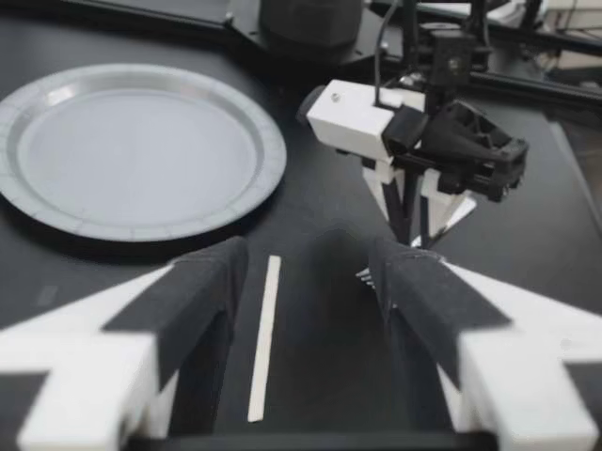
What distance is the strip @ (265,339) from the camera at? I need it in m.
0.423 meters
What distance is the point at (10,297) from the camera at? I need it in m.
0.411 meters
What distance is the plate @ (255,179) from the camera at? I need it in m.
0.537 meters
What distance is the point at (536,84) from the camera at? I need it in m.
0.766 meters
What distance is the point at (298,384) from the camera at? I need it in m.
0.402 meters
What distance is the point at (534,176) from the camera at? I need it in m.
0.632 meters
